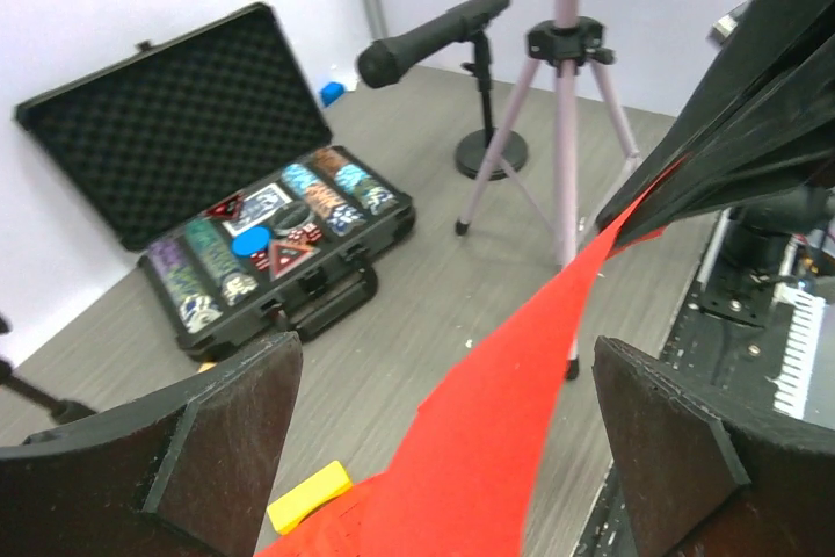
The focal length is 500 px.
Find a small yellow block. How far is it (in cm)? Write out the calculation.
Location: (329, 482)
Opposite edges: (273, 522), (346, 471)
Apparent span = sqrt((346 - 273)^2 + (522 - 471)^2) = 89 px
True span: about 7.9 cm
Depth = focal length * true span / apparent span = 500 * 7.9 / 89 = 44.4 cm
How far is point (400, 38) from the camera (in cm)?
55.3
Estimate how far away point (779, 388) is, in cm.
49.7
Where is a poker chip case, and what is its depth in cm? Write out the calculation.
Location: (258, 217)
Opposite edges: (136, 52), (332, 324)
Apparent span = sqrt((332 - 136)^2 + (324 - 52)^2) = 335 px
True span: about 41.2 cm
Depth = focal length * true span / apparent span = 500 * 41.2 / 335 = 61.5 cm
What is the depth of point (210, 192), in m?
0.717
